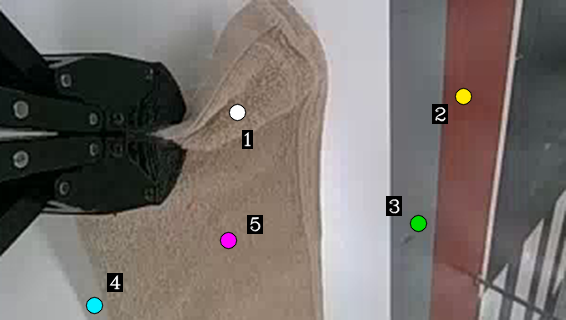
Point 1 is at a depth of 9.8 in.
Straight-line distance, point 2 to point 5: 88.1 in.
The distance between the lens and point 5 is 11.1 in.
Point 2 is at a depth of 87.0 in.
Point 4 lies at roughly 10.2 in from the camera.
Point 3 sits 89.7 in from the camera.
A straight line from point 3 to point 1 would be 87.3 in long.
